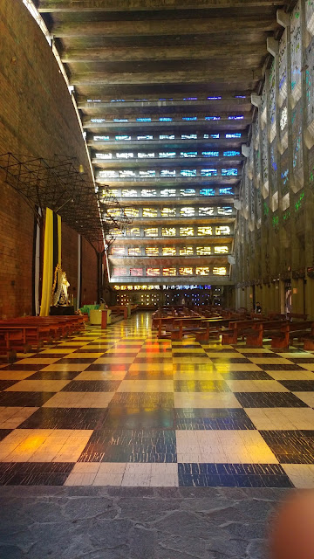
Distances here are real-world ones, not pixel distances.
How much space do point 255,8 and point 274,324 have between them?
1728 centimetres

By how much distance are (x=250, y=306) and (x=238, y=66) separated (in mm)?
15983

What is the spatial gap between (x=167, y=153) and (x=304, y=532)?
1334 inches

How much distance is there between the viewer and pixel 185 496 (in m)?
2.50

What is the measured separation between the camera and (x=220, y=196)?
1346 inches

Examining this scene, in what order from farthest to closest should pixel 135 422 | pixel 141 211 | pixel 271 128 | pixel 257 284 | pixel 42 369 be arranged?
pixel 141 211
pixel 257 284
pixel 271 128
pixel 42 369
pixel 135 422

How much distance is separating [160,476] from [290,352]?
270 inches

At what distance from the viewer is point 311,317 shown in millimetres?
15008

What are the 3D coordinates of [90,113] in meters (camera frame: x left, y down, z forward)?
(5.09, -12.60, 29.47)

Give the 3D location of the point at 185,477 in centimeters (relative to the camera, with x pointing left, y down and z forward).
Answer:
(-20, 142, 277)

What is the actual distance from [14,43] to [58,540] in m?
16.3

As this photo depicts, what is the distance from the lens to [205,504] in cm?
239

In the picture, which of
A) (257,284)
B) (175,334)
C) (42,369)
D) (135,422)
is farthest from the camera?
(257,284)

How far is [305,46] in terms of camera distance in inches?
609

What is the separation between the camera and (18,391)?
530 centimetres

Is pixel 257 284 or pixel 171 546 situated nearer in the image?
pixel 171 546

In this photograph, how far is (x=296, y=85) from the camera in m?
16.8

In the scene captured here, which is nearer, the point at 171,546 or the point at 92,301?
the point at 171,546

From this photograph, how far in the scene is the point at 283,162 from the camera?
770 inches

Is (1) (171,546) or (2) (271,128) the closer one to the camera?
(1) (171,546)

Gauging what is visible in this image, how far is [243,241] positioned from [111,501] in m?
30.5

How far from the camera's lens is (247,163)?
30828 millimetres

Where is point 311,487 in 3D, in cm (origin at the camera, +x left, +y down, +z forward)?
(-105, 140, 261)
